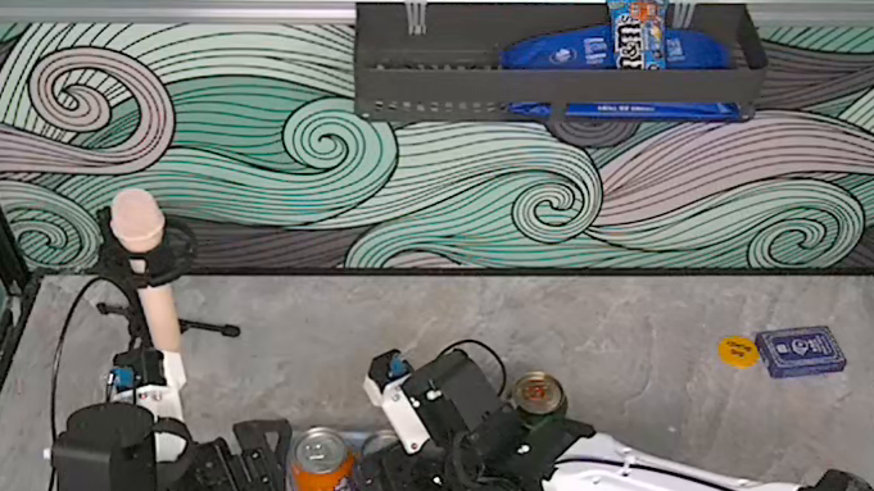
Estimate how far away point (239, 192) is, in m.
1.210
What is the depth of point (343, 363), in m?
1.146
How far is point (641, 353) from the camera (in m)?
1.156
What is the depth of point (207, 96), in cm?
107.5
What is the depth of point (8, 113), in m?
1.096
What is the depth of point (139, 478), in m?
0.623
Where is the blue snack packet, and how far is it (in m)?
(639, 32), 0.919 m
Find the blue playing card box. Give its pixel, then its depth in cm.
(810, 349), 113.3 cm
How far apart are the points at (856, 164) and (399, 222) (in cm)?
58.4
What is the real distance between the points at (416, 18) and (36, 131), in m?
0.487
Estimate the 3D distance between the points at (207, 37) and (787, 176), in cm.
72.1
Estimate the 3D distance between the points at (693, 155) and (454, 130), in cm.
30.0
